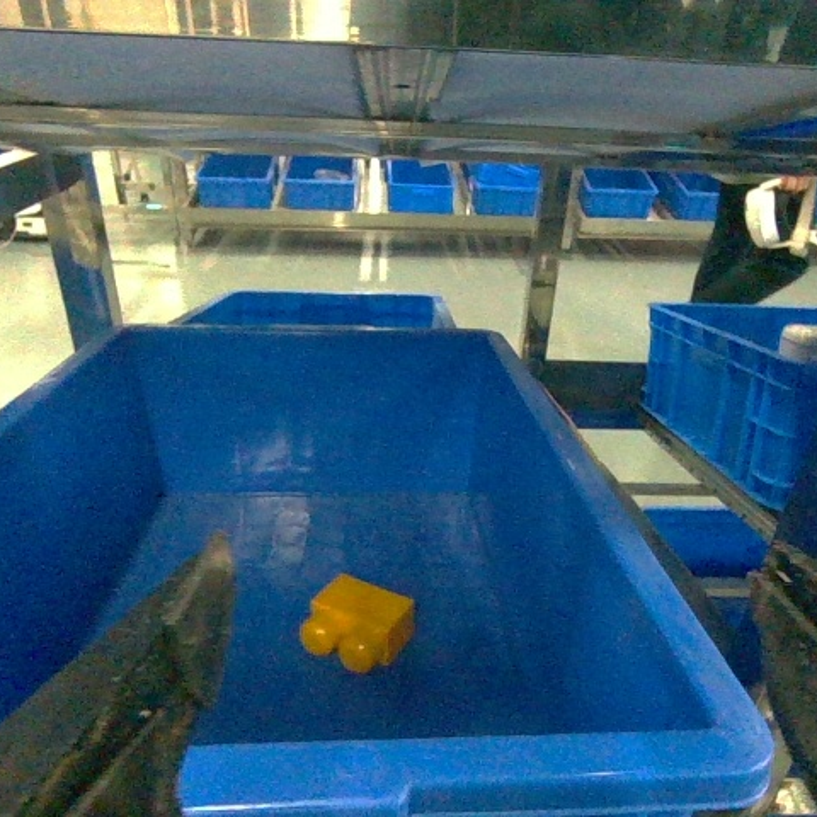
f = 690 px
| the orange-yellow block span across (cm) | 7.1 |
